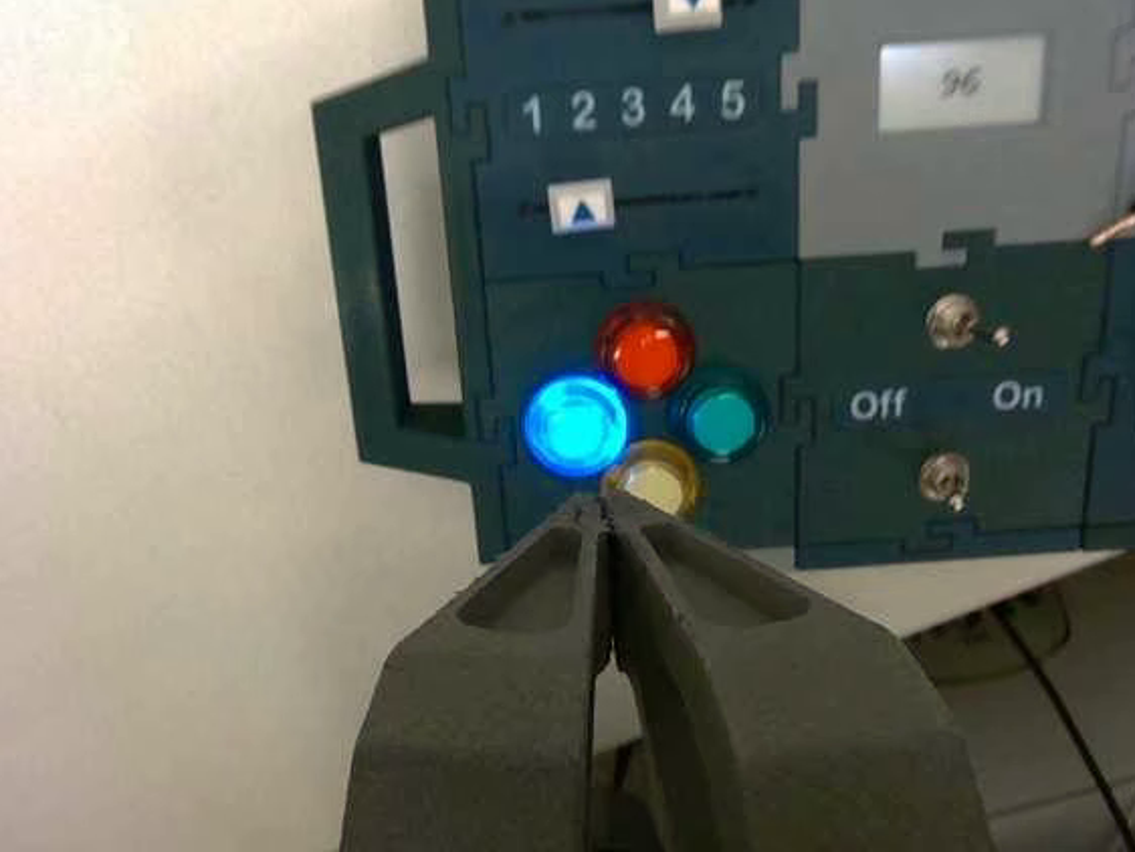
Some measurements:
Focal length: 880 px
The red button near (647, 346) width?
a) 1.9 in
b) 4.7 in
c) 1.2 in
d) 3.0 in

c

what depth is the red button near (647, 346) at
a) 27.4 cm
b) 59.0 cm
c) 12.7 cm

a

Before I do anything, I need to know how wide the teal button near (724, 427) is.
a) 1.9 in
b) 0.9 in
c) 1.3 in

b

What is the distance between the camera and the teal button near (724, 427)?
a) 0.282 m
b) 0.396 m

a

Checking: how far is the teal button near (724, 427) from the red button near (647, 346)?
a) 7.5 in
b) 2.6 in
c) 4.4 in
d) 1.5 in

d

